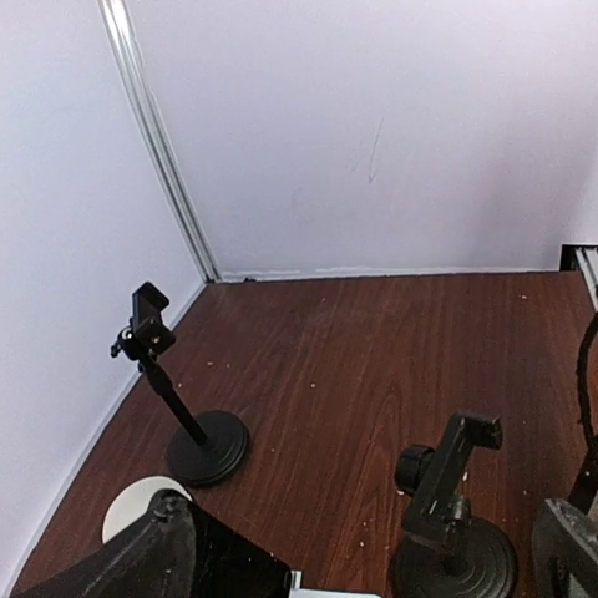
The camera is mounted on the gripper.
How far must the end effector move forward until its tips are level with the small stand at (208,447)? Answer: 29.2 cm
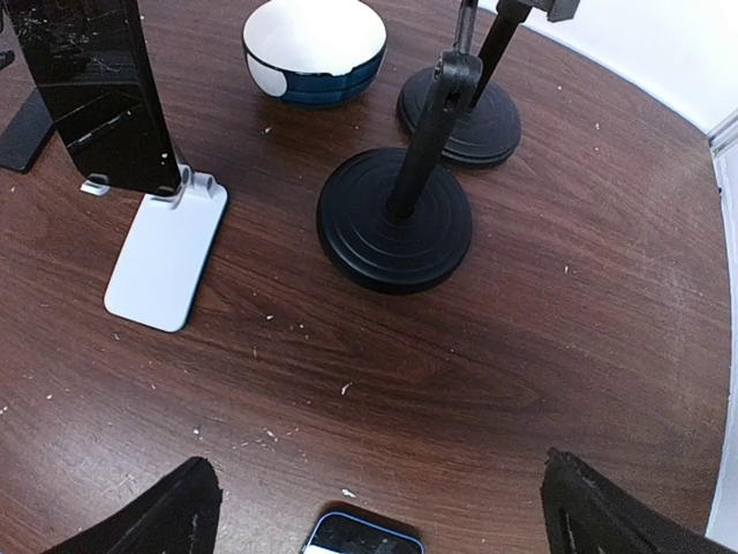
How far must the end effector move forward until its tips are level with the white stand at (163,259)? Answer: 16.4 cm
